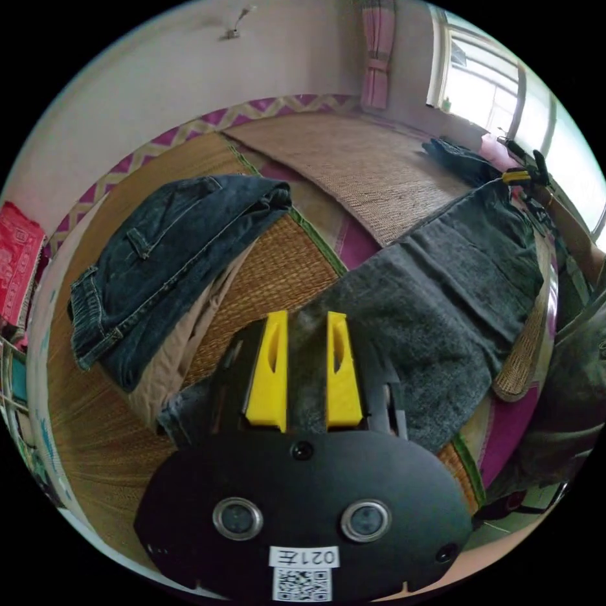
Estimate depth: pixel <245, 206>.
Looks like 0.238 m.
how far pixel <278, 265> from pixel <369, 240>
Straight line: 0.159 m.
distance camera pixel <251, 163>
0.468 m, roughly.
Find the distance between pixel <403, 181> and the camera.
0.384 m, roughly.
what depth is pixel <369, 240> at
0.286 m.
